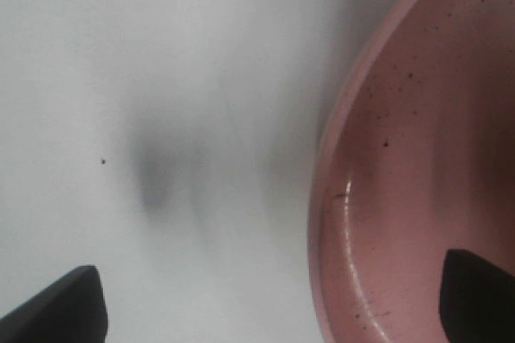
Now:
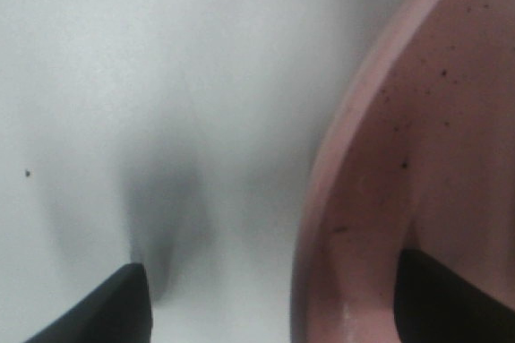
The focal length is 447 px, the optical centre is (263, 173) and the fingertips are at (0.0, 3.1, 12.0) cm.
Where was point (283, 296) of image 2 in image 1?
[302, 249]
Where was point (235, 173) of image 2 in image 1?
[261, 161]
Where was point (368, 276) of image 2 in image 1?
[363, 232]
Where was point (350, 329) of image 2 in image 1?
[352, 277]
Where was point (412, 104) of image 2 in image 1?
[389, 98]
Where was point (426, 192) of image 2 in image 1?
[404, 164]
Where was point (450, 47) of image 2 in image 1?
[413, 56]
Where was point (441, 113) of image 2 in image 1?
[410, 105]
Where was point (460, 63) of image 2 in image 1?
[422, 67]
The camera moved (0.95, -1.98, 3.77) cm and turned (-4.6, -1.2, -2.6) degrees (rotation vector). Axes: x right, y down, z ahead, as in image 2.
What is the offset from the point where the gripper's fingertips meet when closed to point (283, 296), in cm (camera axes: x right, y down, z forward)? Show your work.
Match in image 1: (302, 249)
Lens distortion: small
Without the rotation = (302, 249) rotated by (4.6, 1.2, 2.6) degrees = (308, 214)
Disparity in y = 214 - 296 = -82 px
Pixels from centre = 214 - 173 = 41 px
Depth = (focal length * move down - pixels from centre * move ahead) / disparity = (447 * (-1.98) - 41 * 3.77) / (-82) = (-885.06 - 154.57) / (-82) = -1039.63 / (-82) = 12.7 cm
Right of the camera = (x - centre x) * depth / focal length = (283 - 263) * 12.7 / 447 = 0.6 cm
Down from the camera = (y - centre y) * depth / focal length = (296 - 173) * 12.7 / 447 = 3.5 cm
Offset = (right, down, depth) - fingertips = (0.6, 3.5, 12.7) - (0.0, 3.1, 12.0) = (0.6, 0.4, 0.7) cm
Between the fingers? yes
